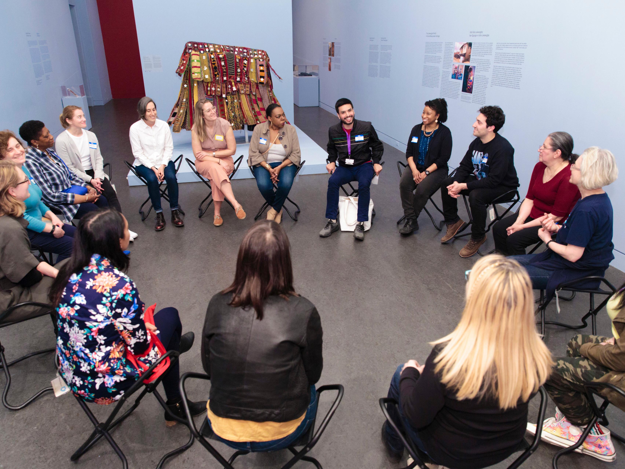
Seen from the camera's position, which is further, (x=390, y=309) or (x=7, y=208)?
(x=390, y=309)

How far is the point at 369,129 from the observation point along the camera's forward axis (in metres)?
4.37

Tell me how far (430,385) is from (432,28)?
250 inches

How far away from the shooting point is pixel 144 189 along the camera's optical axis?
18.5 feet

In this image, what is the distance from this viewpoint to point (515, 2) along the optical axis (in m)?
4.73

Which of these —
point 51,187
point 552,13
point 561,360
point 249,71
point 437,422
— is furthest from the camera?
point 249,71

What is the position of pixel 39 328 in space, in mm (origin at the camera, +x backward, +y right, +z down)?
(-2971, -1957, 671)

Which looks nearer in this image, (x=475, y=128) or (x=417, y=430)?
(x=417, y=430)

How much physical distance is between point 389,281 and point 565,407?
1.69m

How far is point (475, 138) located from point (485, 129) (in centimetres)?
166

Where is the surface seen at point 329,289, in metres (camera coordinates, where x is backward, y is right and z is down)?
(-3.44, 0.14, 0.46)

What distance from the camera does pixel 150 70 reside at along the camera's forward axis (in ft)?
22.3

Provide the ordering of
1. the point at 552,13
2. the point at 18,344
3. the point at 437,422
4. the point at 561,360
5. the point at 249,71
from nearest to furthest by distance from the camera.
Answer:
the point at 437,422 → the point at 561,360 → the point at 18,344 → the point at 552,13 → the point at 249,71

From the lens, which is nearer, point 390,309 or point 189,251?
point 390,309

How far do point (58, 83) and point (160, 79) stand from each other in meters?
3.44

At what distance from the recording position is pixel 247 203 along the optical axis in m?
5.23

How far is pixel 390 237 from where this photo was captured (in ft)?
14.4

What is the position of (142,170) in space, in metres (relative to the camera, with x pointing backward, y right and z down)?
(-4.50, -1.85, -0.70)

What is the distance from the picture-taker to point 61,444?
2106 millimetres

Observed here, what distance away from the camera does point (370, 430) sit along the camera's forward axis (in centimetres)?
221

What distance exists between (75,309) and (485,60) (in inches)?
215

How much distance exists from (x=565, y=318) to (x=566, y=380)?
4.49ft

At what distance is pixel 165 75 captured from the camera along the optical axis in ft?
22.6
